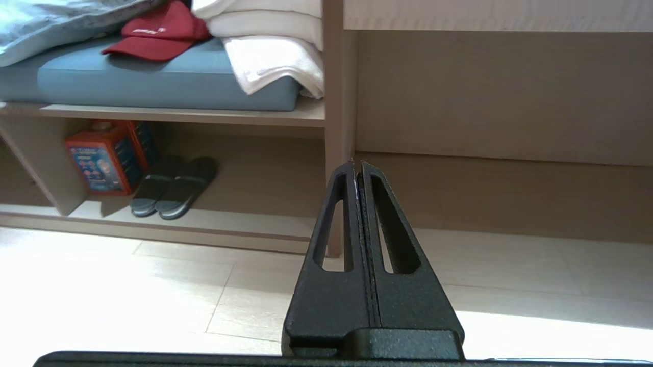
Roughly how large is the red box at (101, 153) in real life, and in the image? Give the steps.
True size ~ 20.0 cm
Edges: (94, 131), (116, 194)
Size in the image = sqrt((116 - 94)**2 + (194 - 131)**2) = 67 px
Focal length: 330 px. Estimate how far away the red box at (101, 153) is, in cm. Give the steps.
Depth = focal length * true size / size in the image = 330 * 20.0 / 67 = 98.5 cm
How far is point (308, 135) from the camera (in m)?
1.260
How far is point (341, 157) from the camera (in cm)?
71.4
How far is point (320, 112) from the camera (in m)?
0.690
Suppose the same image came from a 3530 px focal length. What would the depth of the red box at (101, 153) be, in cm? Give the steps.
Depth = focal length * true size / size in the image = 3530 * 20.0 / 67 = 1053.7 cm
